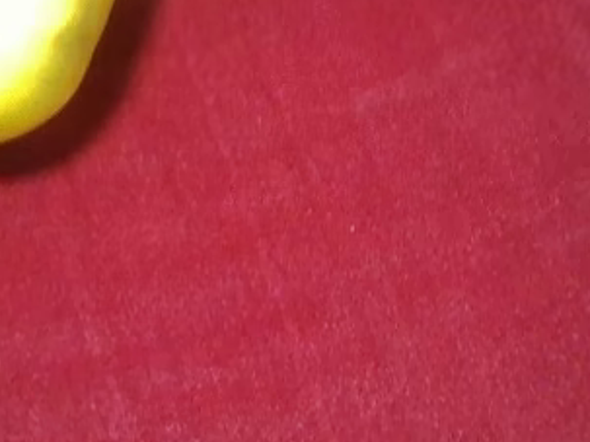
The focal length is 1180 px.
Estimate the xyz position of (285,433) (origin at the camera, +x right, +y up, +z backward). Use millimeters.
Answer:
(-3, -70, -390)

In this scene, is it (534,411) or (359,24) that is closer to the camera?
(534,411)

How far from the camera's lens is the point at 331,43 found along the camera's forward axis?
1.535 feet

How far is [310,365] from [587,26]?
0.187 m

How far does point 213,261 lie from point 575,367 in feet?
0.423

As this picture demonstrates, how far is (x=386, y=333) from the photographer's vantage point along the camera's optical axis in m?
0.410

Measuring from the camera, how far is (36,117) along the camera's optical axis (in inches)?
16.35

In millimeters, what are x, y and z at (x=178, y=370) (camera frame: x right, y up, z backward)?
(-39, -51, -398)

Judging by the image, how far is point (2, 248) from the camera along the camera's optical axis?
0.414 metres

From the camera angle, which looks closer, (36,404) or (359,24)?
(36,404)

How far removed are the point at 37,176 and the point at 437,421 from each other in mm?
167

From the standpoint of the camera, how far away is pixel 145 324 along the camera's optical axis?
405 mm

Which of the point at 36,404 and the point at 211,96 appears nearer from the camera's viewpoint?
the point at 36,404

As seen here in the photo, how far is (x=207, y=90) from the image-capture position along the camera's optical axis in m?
0.452

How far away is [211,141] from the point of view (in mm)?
442

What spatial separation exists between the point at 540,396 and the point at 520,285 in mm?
41

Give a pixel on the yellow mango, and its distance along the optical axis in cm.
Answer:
[12, 6], 40.2 cm

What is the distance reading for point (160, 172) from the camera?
434 millimetres
